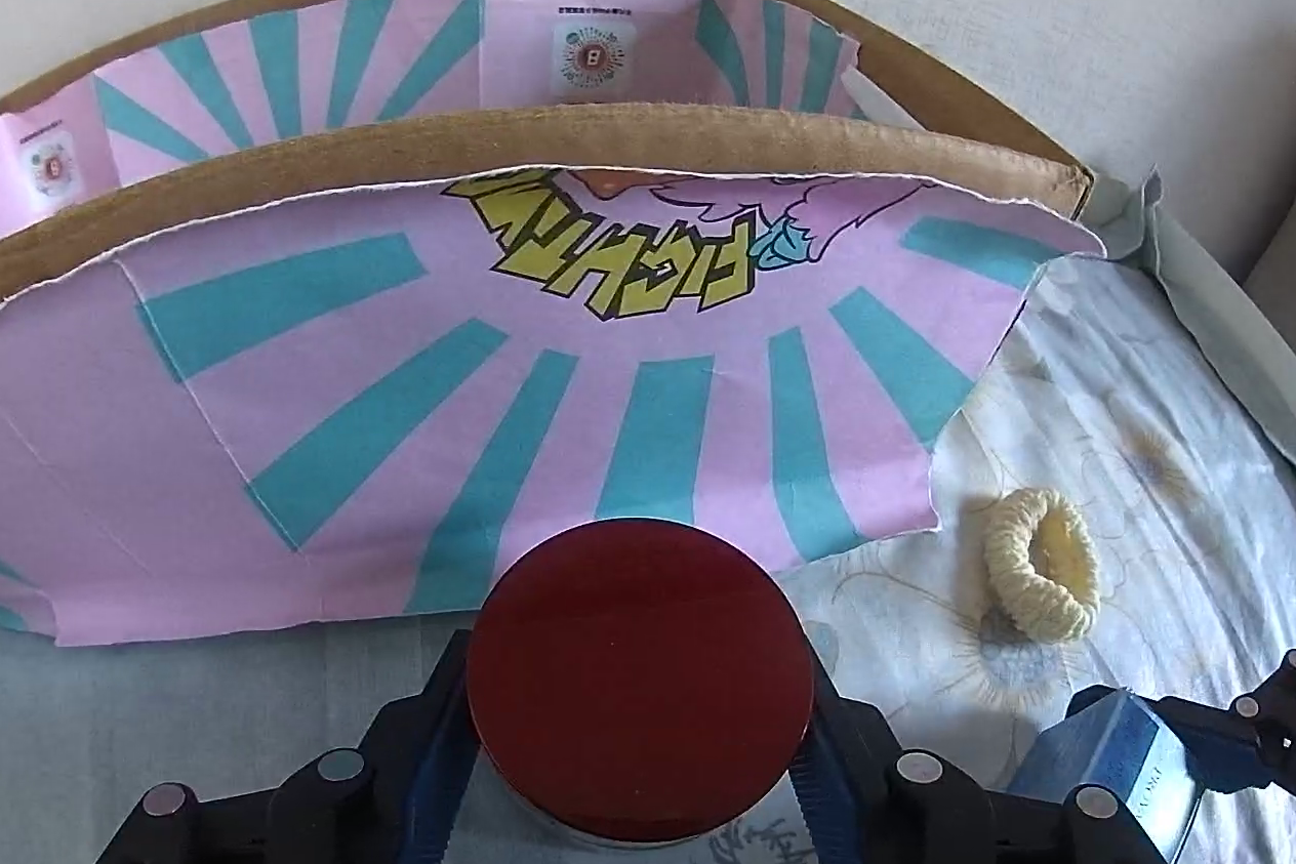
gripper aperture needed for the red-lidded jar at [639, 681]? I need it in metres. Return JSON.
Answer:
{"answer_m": 0.054}
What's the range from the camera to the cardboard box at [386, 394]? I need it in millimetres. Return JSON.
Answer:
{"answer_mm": 97}
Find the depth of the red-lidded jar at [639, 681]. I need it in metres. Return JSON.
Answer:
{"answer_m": 0.092}
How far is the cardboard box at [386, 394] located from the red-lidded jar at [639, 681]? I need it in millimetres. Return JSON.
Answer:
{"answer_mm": 62}
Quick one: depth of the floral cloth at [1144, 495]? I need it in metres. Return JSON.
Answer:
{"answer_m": 0.192}
